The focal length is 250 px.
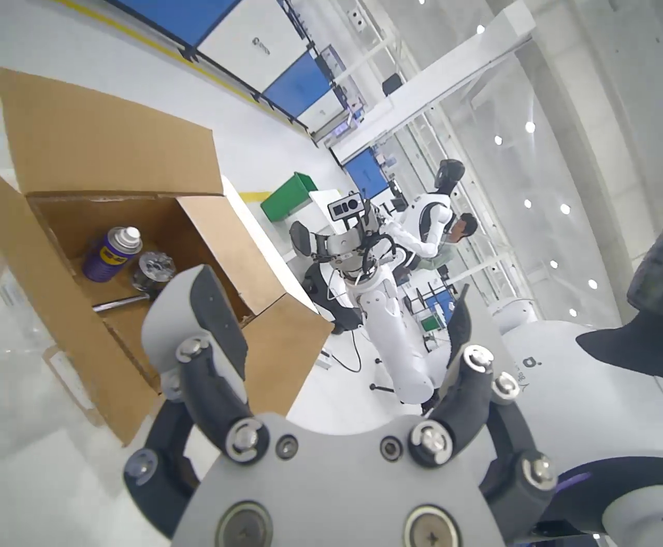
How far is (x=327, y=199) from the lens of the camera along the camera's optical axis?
196.6 cm

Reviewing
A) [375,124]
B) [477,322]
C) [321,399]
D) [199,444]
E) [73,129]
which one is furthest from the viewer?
[375,124]

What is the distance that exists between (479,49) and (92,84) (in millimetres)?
5025

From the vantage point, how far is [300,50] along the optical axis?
9.948ft

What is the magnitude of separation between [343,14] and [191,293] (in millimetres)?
6557

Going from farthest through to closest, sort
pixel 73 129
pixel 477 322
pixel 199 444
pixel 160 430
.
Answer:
pixel 199 444 → pixel 73 129 → pixel 477 322 → pixel 160 430

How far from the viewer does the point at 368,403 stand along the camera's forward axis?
2.197 meters

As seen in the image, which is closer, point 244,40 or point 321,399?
point 321,399

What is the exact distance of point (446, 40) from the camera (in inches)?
161.36

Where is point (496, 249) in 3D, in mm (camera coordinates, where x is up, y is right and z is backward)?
(562, 3758, -5808)

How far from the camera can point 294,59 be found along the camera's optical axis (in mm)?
3123

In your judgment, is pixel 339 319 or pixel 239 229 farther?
pixel 339 319

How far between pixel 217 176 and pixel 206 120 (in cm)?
231.3

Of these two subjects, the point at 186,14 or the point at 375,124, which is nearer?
the point at 186,14

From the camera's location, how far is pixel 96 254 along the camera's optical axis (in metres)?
0.336

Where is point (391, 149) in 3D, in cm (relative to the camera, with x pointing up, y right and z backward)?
(305.4, 131.2, -605.6)

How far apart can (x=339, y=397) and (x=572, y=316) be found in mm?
6531

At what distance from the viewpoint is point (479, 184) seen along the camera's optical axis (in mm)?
5535

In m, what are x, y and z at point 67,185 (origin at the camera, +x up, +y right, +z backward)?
(0.092, -0.285, -0.240)

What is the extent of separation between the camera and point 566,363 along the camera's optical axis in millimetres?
317

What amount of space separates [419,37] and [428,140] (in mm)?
1999

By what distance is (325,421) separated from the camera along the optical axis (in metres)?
1.650

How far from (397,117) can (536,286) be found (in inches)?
197.28
